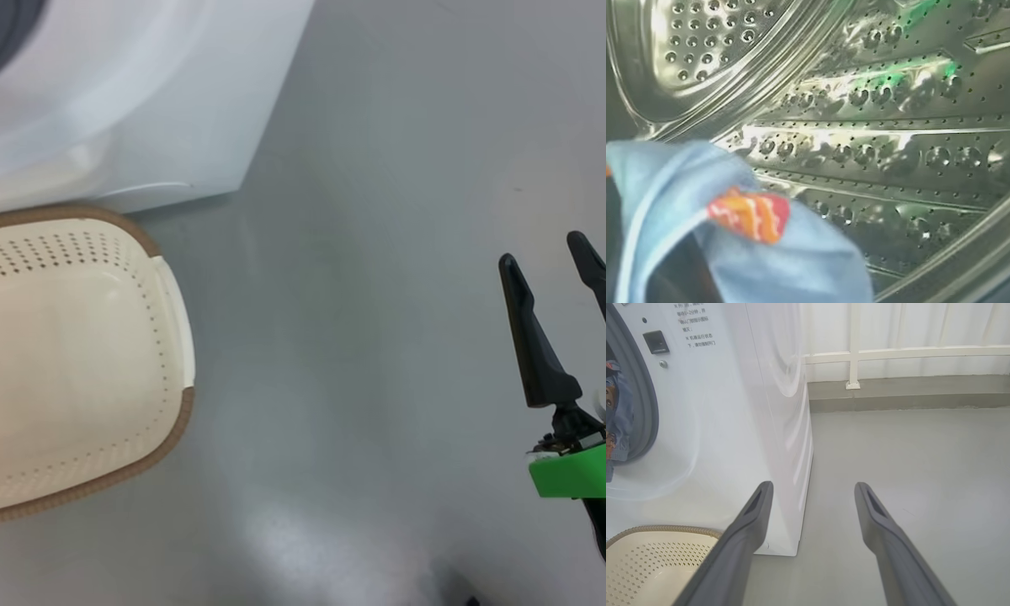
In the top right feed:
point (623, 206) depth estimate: 0.083 m
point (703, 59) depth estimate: 0.395 m
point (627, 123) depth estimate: 0.386 m
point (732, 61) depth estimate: 0.401 m
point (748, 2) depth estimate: 0.381 m
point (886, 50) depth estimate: 0.373 m
